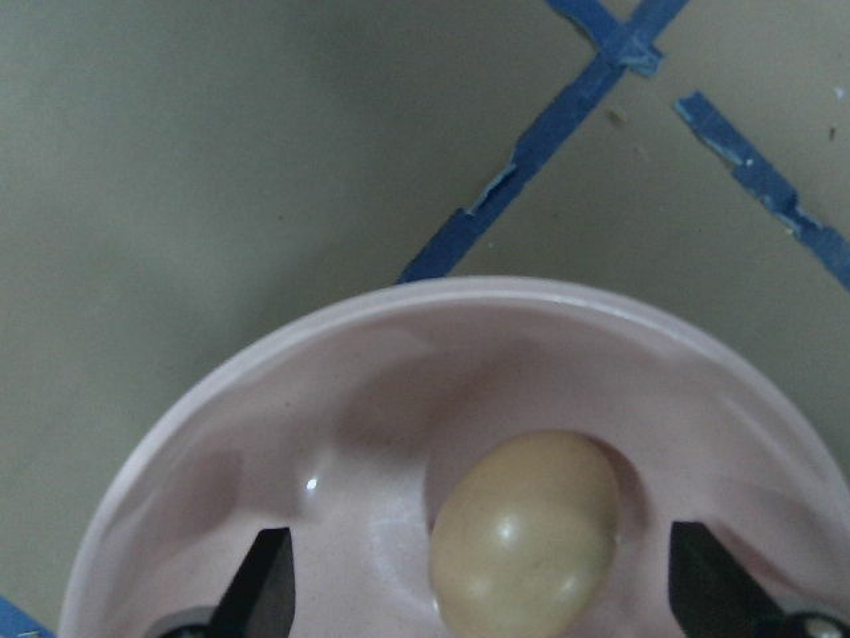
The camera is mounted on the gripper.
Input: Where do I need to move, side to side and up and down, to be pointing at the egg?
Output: Right 1.1 cm; up 0.7 cm.
